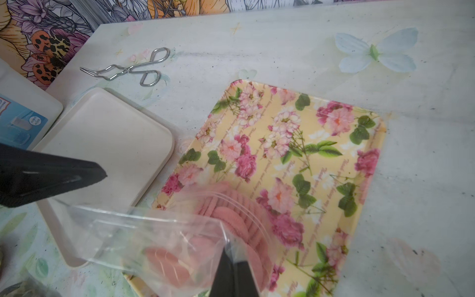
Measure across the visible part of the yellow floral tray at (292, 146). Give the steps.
True size ≈ 21.9 cm
Edge pixels: (181, 158), (359, 216)
Apparent size = √((359 − 181)² + (216 − 158)²) = 187 px
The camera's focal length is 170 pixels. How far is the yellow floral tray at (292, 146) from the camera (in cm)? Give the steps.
Depth = focal length × true size ÷ apparent size = 170 × 21.9 ÷ 187 = 19.9 cm
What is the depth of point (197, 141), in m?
0.250
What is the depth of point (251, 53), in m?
0.313
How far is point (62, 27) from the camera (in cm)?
51.6
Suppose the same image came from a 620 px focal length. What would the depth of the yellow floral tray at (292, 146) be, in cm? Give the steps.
Depth = focal length × true size ÷ apparent size = 620 × 21.9 ÷ 187 = 72.6 cm
